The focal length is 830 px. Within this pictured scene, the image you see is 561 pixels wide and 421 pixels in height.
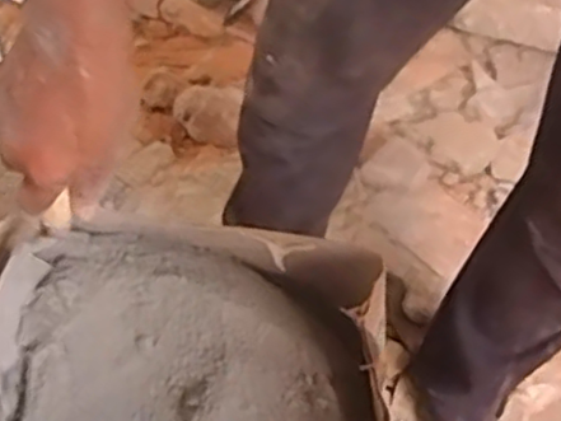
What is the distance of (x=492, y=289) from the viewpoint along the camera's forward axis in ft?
2.827

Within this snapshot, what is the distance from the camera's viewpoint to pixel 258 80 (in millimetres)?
735

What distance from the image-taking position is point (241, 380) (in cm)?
56.0

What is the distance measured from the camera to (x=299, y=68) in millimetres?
700

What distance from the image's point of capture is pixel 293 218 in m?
0.957

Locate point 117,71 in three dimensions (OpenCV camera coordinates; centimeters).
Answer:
(-9.0, -7.6, 44.7)

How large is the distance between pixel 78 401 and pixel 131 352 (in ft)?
0.160

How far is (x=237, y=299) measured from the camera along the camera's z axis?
60.5 centimetres

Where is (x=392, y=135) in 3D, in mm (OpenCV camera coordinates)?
(163, -114, 1250)

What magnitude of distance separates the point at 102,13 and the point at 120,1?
0.038 ft

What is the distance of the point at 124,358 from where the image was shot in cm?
59.1

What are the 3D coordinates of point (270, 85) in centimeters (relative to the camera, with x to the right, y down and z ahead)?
(-1.1, -11.1, 73.4)

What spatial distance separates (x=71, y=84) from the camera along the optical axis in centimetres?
43.9

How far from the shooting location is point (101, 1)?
0.420m
